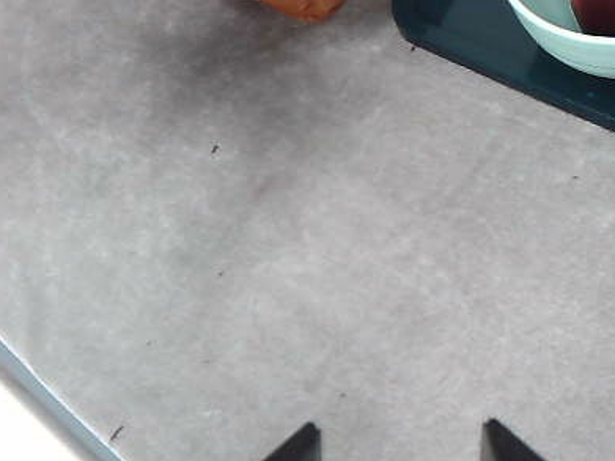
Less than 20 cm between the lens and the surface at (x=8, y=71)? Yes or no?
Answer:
no
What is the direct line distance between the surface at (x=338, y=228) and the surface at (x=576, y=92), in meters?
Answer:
approx. 0.130 m
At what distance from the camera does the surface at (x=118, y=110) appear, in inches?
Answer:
approx. 17.8 in
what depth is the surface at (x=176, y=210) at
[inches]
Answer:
approx. 15.7 in
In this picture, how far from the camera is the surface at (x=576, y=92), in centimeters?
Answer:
approx. 32.4 cm
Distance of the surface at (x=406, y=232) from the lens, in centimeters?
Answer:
approx. 33.4 cm
